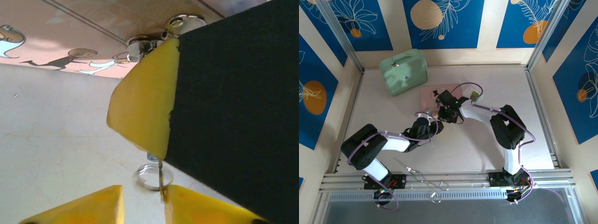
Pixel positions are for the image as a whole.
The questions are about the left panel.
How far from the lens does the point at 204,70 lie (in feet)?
0.21

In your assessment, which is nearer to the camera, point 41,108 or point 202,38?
point 202,38

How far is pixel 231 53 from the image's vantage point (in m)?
0.06

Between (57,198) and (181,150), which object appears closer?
(181,150)

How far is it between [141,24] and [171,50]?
0.100 ft

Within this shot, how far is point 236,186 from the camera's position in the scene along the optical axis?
0.05m

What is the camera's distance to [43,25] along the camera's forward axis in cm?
8.5

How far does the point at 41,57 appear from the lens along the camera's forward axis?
0.365 feet

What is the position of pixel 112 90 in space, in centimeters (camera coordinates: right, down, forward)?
(-2.6, -1.5, 16.2)

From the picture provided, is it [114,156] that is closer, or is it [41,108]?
[41,108]

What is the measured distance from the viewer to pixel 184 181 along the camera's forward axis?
0.667ft

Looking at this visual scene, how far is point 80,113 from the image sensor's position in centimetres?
13.8

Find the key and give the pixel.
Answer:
[161,178]

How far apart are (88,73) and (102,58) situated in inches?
1.00

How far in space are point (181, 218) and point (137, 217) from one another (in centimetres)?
10.0

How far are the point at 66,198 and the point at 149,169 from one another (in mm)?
68

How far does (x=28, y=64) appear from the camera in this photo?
11.7cm

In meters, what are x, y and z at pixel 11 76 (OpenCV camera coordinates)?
(-0.068, -0.018, 0.113)
